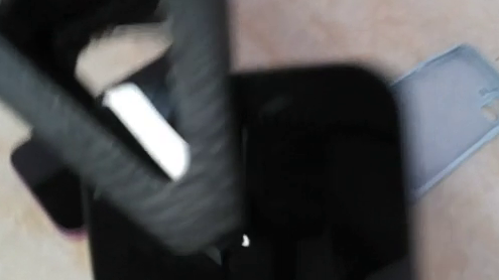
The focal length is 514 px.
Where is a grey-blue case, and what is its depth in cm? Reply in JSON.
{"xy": [459, 108], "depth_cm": 37.6}
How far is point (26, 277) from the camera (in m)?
0.25
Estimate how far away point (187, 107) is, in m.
0.09
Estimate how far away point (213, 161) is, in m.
0.10
